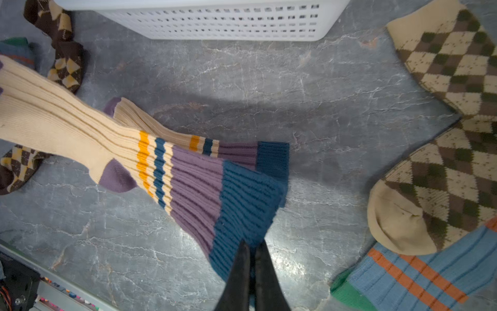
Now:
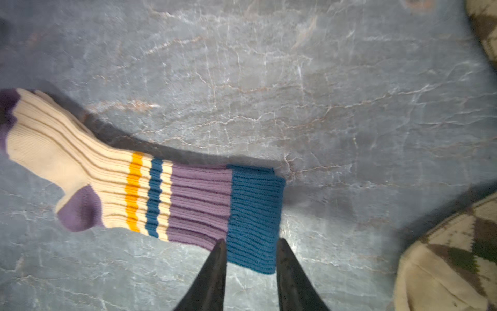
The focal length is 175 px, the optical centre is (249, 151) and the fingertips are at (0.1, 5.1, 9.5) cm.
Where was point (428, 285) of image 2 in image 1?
[387, 206]
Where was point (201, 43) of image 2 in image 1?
[238, 66]
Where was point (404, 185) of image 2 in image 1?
[370, 148]
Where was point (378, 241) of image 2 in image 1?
[356, 185]
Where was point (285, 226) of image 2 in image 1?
[295, 180]
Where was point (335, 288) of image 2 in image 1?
[330, 221]
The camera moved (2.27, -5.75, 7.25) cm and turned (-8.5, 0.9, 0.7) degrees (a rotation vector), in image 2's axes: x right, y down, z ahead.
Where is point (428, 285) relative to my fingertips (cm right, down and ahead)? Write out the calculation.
Same point in image 1: (387, 206)
Lens distortion: small
Corrected for the turn = (387, 206) rotated by (8.5, -0.9, -0.7) degrees = (379, 177)
Parallax in y = 177 − 285 = -108 px
Pixels from centre = 177 − 151 = 26 px
Depth = (focal length × move down − pixels from centre × move ahead) / parallax = (175 × (-5.75) − 26 × 7.25) / (-108) = (-1006.25 − 188.5) / (-108) = -1194.75 / (-108) = 11.1 cm
Right of the camera ≈ 11.4 cm
Down from the camera ≈ 8.0 cm
From the fingertips = (right, down, depth) − fingertips = (11.4, 8.0, 11.1) − (0.1, 5.1, 9.5) = (11.3, 2.9, 1.6) cm
Between the fingers? no
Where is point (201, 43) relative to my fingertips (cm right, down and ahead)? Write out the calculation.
Same point in image 1: (238, 66)
Lens distortion: small
Corrected for the turn = (238, 66) rotated by (8.5, -0.9, -0.7) degrees = (233, 31)
Parallax in x = 233 − 201 = 32 px
Pixels from centre = 233 − 249 = -16 px
Depth = (focal length × move right − pixels from centre × move ahead) / parallax = (175 × 2.27 − (-16) × 7.25) / 32 = (397.25 − (-116)) / 32 = 513.25 / 32 = 16.0 cm
Right of the camera ≈ -4.5 cm
Down from the camera ≈ -9.2 cm
From the fingertips = (right, down, depth) − fingertips = (-4.5, -9.2, 16.0) − (0.1, 5.1, 9.5) = (-4.6, -14.3, 6.5) cm
Between the fingers? no
